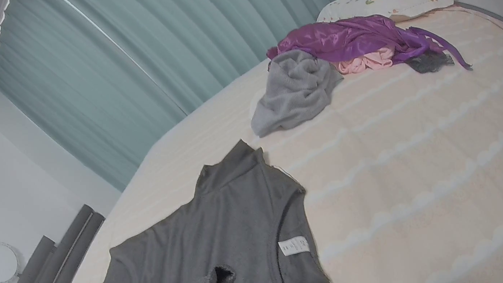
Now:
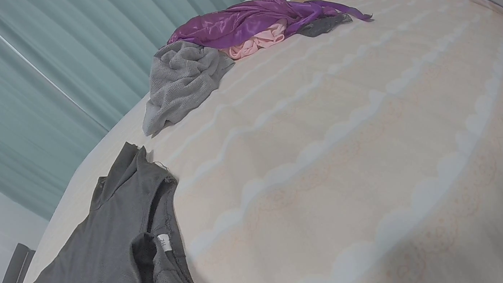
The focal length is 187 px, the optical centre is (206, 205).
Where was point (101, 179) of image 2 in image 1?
[206, 167]
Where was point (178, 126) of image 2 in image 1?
[294, 134]
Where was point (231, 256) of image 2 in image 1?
[360, 264]
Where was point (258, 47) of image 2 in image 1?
[366, 66]
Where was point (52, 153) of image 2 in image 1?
[128, 127]
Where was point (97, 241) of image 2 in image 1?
[211, 226]
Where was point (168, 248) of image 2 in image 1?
[307, 248]
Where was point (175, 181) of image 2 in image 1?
[304, 191]
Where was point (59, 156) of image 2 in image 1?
[135, 131]
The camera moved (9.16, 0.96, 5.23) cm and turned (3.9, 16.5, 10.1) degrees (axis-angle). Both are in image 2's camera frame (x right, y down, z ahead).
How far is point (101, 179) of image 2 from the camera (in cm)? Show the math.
Match in image 1: (206, 167)
Lens distortion: too large to triangulate
Estimated depth ≈ 37.7 cm
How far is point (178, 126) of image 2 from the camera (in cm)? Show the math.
Match in image 1: (294, 134)
Lens distortion: too large to triangulate
Estimated depth ≈ 30.7 cm
